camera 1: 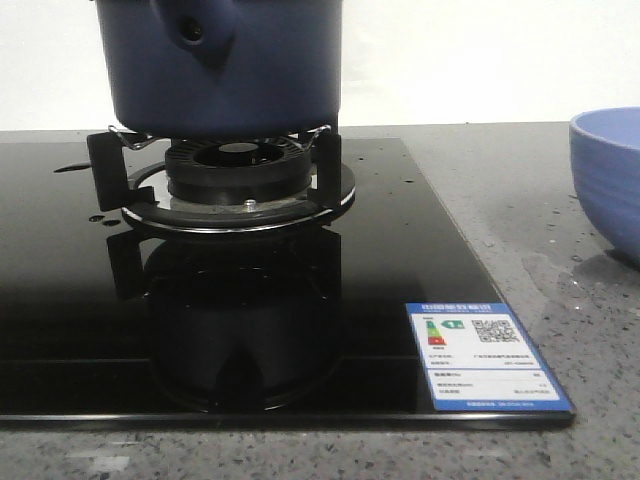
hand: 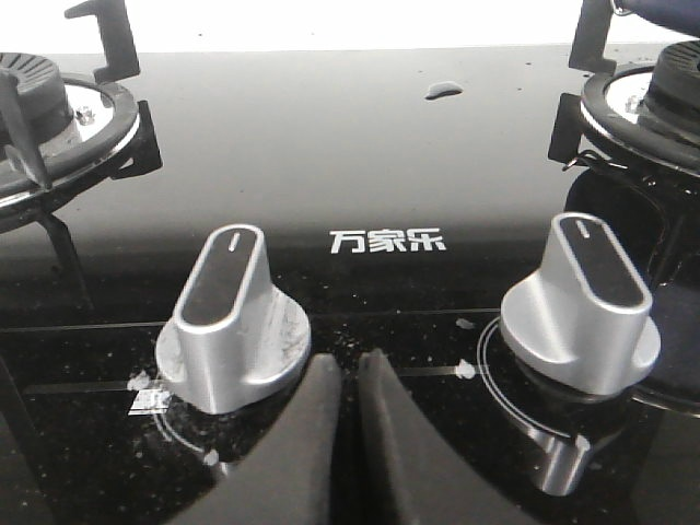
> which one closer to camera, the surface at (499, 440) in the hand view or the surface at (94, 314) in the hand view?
the surface at (499, 440) in the hand view
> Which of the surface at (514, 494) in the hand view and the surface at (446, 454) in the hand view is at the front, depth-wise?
the surface at (446, 454) in the hand view
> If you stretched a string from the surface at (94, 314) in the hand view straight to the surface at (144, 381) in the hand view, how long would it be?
4.2 centimeters
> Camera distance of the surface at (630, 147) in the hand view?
28.8 centimeters
